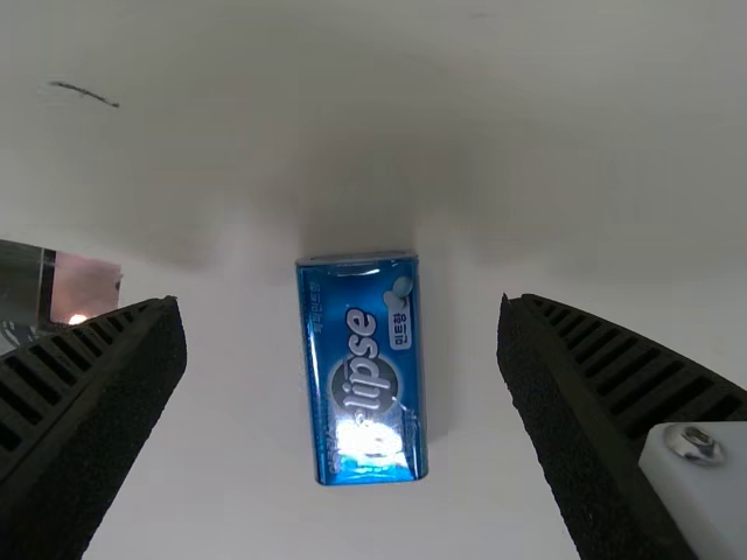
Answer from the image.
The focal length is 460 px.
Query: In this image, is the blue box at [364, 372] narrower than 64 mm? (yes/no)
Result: yes
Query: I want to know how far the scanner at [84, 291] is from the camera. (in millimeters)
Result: About 165 mm.
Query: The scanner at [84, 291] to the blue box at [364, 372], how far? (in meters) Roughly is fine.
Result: Close to 0.11 m.
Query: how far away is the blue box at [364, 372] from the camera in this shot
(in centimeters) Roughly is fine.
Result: Depth: 15 cm.
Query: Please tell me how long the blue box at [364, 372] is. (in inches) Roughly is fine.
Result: That's around 3 in.
